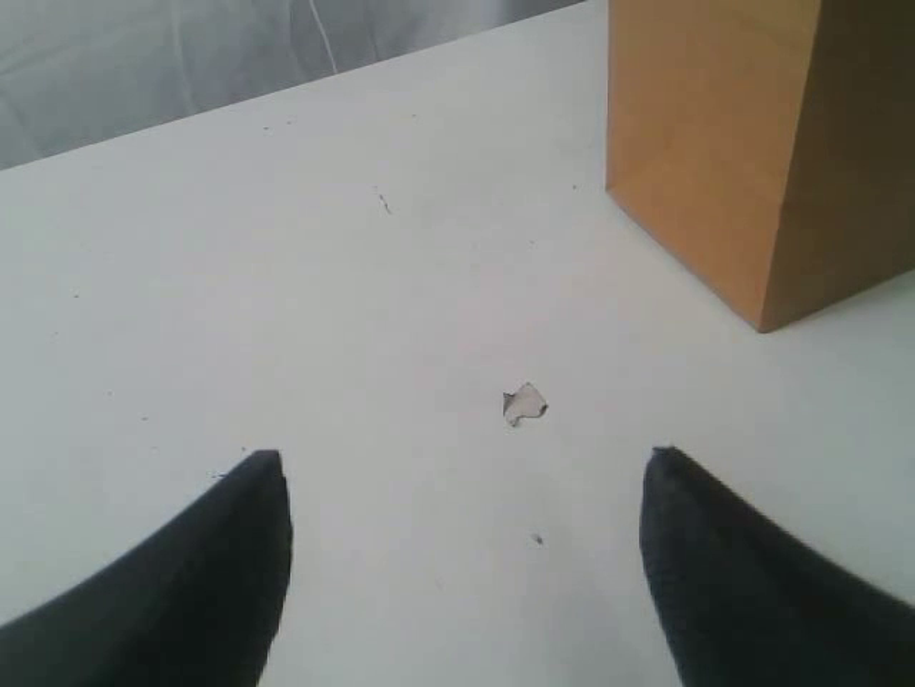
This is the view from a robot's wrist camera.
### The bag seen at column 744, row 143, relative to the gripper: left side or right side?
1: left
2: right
2: right

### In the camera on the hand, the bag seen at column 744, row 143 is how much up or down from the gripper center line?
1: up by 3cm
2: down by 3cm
1: up by 3cm

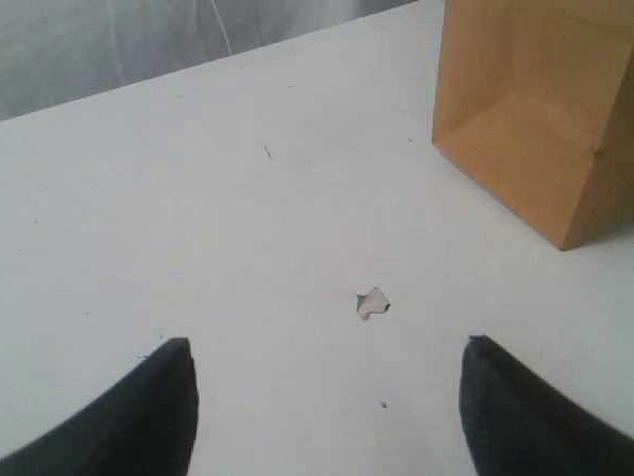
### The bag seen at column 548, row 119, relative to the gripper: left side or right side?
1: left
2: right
2: right

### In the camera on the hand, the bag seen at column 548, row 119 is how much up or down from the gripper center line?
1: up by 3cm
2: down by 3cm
1: up by 3cm

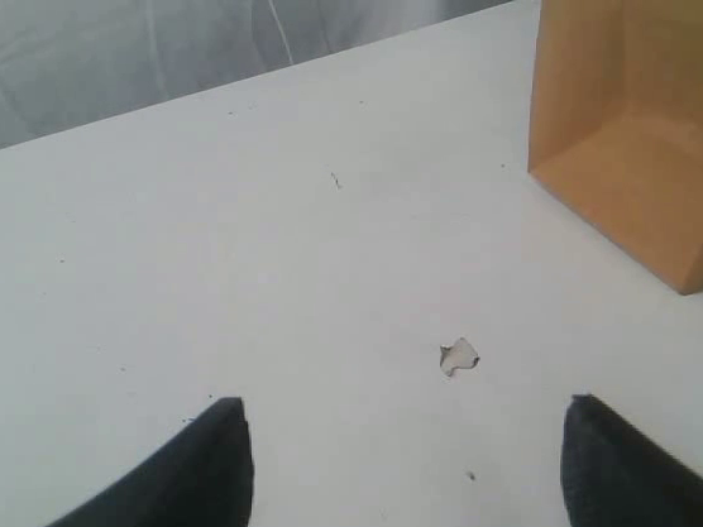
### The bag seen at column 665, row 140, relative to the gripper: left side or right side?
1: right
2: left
1: right

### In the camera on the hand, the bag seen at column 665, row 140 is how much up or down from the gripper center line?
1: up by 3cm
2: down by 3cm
1: up by 3cm

